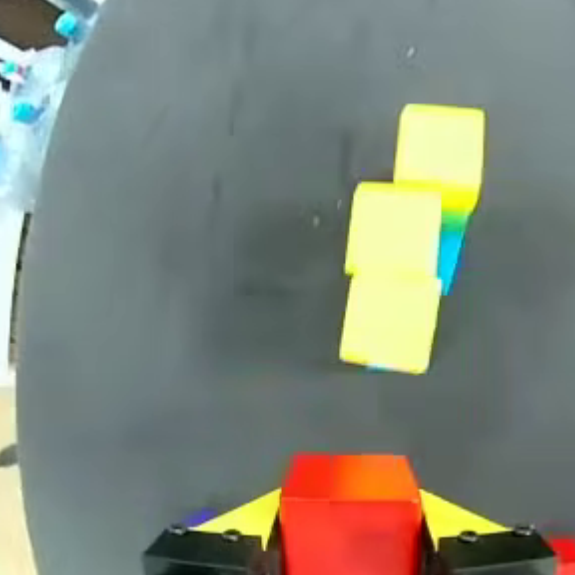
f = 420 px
**Camera distance of the red cube at [350, 506]? [centimetres]**
8.7

**Camera distance of the gripped yellow cube at [394, 228]? [centimetres]**
14.2

**Before I do anything, I need to know how wide the gripped yellow cube at [394, 228] is. [centimetres]**
3.1

**What distance separates the red cube at [350, 506] from the gripped yellow cube at [394, 228]? [centimetres]**
9.4

